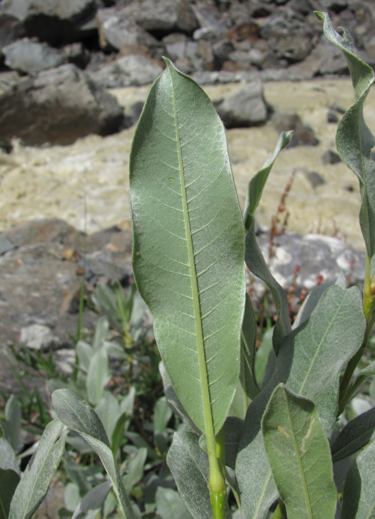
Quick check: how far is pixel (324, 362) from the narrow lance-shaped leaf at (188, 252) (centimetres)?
Straight line: 3.7 centimeters.
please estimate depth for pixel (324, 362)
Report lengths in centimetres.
Around 14.5 centimeters.
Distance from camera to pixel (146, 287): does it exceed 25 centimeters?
nope
